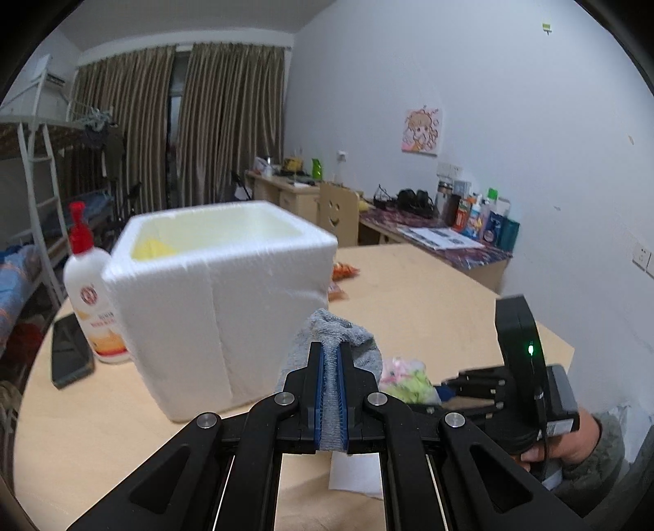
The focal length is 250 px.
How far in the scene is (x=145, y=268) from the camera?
4.76 inches

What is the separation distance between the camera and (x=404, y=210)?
50.69 inches

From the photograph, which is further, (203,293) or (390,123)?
(390,123)

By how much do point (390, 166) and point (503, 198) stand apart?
0.847m

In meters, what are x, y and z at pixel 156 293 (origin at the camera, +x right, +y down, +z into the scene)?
(-0.105, 0.005, 0.128)

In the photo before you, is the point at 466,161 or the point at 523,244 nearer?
the point at 523,244

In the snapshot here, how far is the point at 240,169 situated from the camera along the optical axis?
3119mm

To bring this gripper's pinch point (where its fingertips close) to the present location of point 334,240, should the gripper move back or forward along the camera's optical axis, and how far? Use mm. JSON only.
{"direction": "forward", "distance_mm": 68}

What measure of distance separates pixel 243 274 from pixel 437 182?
141.8 centimetres

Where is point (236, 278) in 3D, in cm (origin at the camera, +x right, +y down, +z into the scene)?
(-6.1, -0.4, 15.9)

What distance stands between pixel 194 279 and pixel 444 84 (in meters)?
1.622

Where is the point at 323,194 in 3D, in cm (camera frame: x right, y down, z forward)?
(-2.4, -44.7, 119.3)

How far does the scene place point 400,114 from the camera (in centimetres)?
135.2

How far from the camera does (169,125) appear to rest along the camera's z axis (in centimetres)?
241.3

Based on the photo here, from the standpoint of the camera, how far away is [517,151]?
31.33 inches

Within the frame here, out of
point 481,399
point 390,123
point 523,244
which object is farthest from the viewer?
point 390,123

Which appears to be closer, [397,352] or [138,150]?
[397,352]

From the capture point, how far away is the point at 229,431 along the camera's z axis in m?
0.064

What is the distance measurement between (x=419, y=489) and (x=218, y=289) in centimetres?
15.3

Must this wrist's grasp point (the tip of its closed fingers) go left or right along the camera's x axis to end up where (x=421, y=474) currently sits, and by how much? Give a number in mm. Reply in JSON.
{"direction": "right", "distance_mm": 23}

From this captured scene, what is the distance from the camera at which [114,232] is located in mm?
2148

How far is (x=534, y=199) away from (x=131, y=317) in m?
1.301

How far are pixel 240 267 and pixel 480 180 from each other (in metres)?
1.298

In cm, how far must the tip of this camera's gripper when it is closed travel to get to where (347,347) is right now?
2.3

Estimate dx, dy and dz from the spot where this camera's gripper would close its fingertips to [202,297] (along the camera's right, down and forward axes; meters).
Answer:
(-0.081, -0.027, 0.019)

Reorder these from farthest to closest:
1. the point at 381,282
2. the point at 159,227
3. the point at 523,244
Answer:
the point at 523,244, the point at 381,282, the point at 159,227

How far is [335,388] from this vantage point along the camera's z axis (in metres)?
0.095
